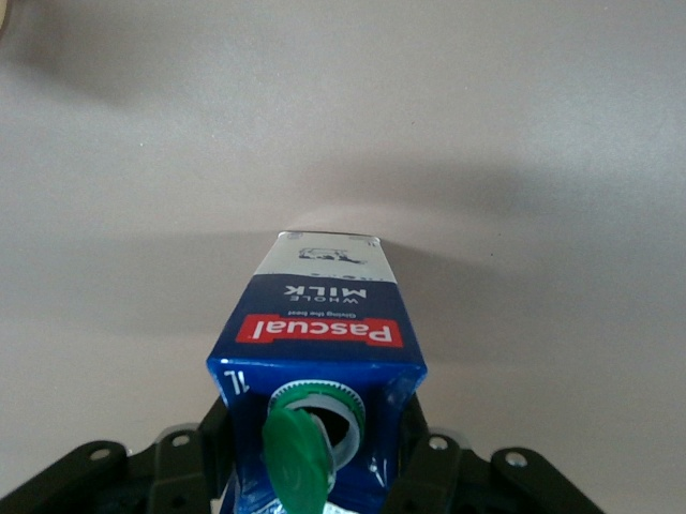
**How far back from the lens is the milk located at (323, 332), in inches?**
5.6 in

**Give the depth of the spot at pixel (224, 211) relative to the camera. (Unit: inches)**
12.2 in

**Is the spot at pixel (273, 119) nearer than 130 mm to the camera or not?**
no

